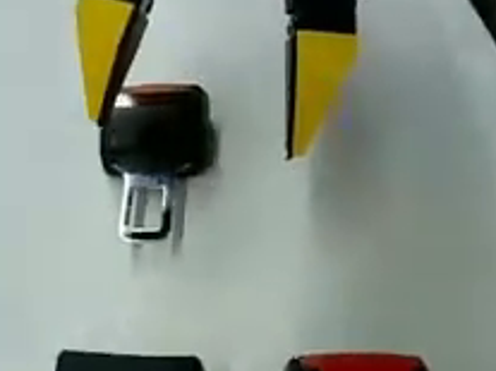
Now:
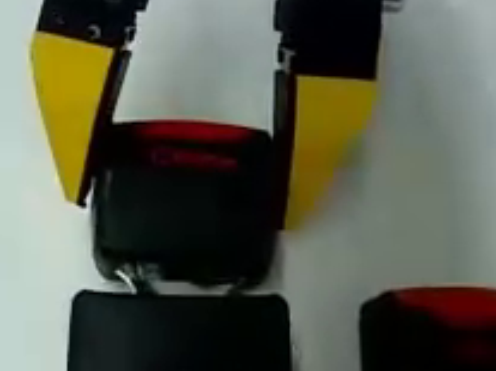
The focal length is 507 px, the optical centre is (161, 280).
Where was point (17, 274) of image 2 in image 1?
[30, 340]
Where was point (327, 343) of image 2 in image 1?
out of view
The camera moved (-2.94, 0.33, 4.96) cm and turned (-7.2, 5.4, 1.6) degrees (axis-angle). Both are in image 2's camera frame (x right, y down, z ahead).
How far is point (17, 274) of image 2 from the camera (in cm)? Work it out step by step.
Match in image 1: (30, 340)
Lens distortion: small
With the camera's turn undone = (30, 340) rotated by (7.2, -5.4, -1.6) degrees = (-20, 281)
Disparity in x = -20 - 17 = -37 px
Pixels from centre = -20 - 161 = -181 px
Depth = (focal length * move right - pixels from centre * move ahead) / disparity = (507 * (-2.94) - (-181) * 4.96) / (-37) = (-1490.58 - (-897.76)) / (-37) = -592.82 / (-37) = 16.0 cm
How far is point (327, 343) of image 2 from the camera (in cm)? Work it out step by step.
Match in image 1: out of view, so can't triangulate
Depth: about 14.4 cm
